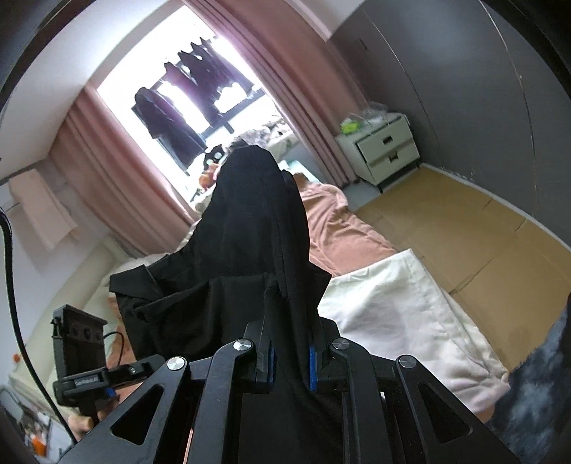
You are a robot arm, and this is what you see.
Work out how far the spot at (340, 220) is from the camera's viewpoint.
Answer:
0.614 m
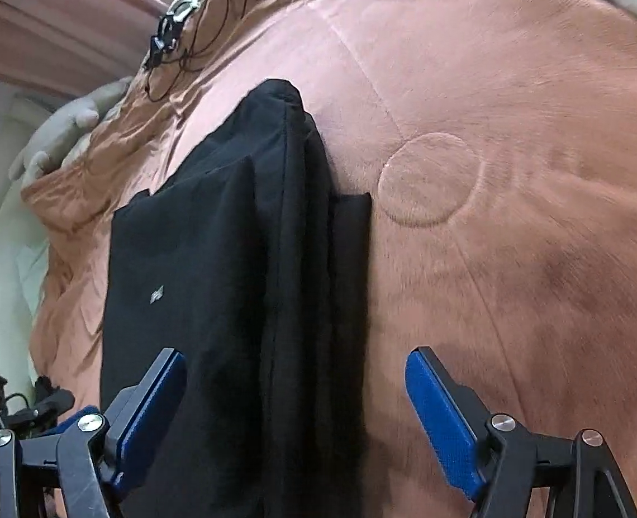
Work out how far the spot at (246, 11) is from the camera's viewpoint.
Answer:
0.485 m
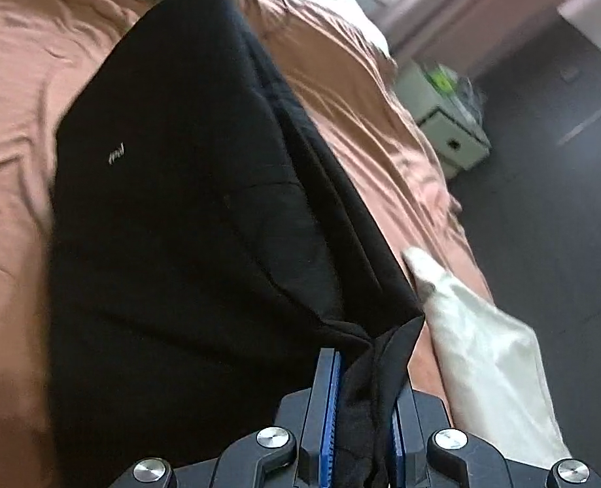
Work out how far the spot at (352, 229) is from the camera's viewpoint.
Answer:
0.143 m
